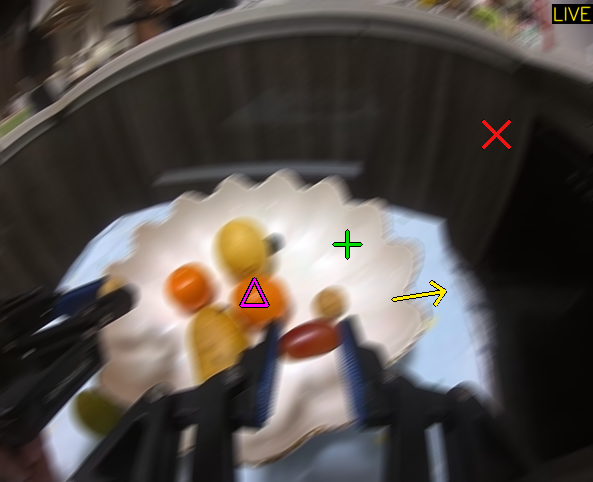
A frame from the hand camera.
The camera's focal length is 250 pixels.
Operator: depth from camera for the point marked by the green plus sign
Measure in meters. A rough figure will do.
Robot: 0.25
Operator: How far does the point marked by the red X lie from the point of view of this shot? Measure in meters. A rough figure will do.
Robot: 0.42
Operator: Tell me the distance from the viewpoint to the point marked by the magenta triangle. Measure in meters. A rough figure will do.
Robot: 0.20
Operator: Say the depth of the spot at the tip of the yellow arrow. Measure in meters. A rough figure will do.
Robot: 0.22
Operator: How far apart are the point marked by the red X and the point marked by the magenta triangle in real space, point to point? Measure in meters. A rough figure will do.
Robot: 0.62
